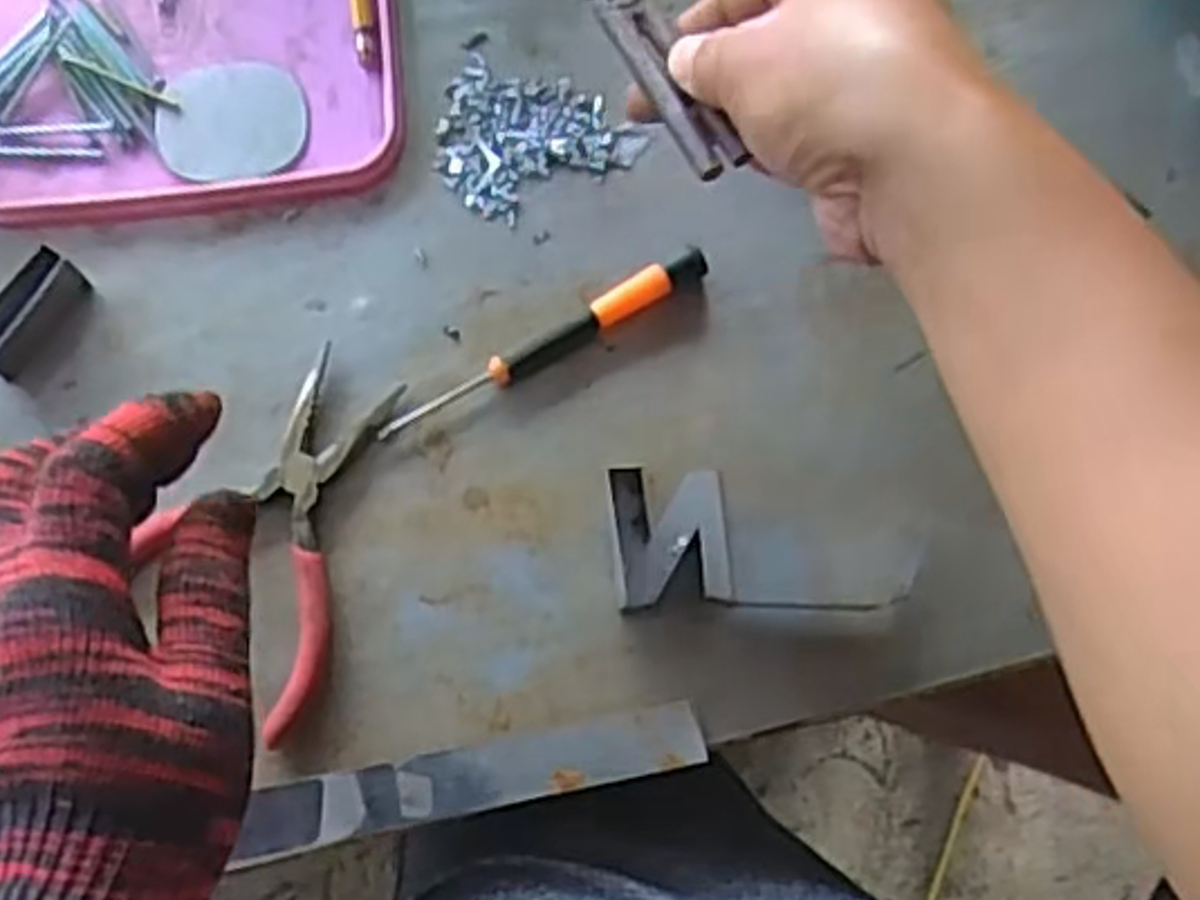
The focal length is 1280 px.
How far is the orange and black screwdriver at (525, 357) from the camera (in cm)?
51.2
